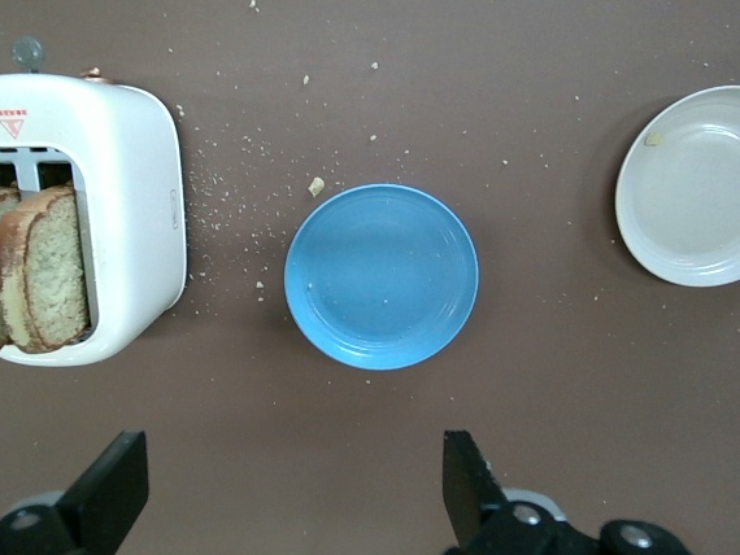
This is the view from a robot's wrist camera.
Input: Suppose you stand behind the camera facing the same way. Which shoulder, left or right, is the white toaster farther from?
Output: Right
Input: If this photo were placed immediately to the left of another photo, would the white toaster be closer to the join than to this photo's outer edge?
Output: No
